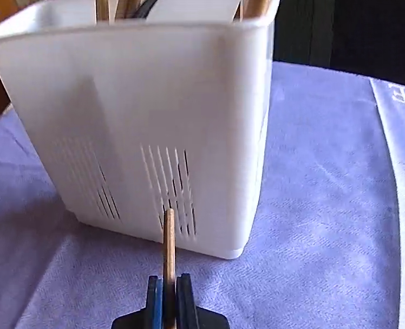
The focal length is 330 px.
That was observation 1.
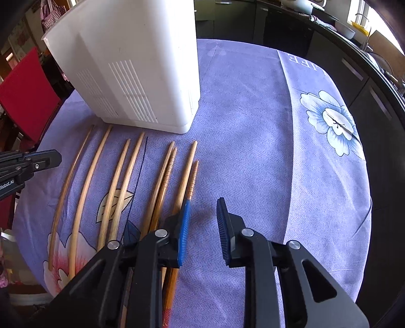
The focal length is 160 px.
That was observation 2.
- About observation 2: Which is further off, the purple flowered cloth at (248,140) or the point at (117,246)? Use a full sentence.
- Looking at the purple flowered cloth at (248,140) and the point at (117,246), the one further back is the purple flowered cloth at (248,140).
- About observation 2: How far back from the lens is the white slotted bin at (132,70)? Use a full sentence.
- The range from the camera to the white slotted bin at (132,70) is 3.5 in.
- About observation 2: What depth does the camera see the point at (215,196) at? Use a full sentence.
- In camera coordinates, the point at (215,196) has a depth of 5.4 in.
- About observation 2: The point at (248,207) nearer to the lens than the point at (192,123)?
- yes
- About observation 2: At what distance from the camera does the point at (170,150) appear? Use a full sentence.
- In camera coordinates, the point at (170,150) has a depth of 6.0 in.
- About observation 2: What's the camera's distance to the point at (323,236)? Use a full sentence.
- The camera's distance to the point at (323,236) comes out to 4.3 in.
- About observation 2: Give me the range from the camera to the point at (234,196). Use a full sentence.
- The range from the camera to the point at (234,196) is 5.3 in.
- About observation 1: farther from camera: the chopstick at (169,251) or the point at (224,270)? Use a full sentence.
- Of the chopstick at (169,251) and the point at (224,270), the more remote from the camera is the point at (224,270).
